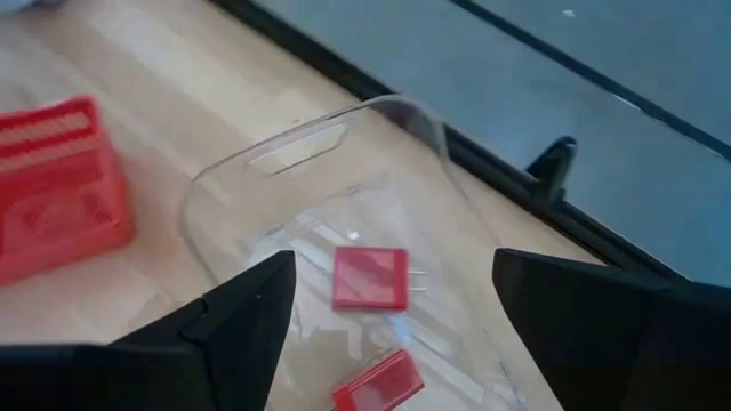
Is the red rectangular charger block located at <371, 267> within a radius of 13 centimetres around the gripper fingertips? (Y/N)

N

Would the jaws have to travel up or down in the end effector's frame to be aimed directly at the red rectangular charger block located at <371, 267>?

down

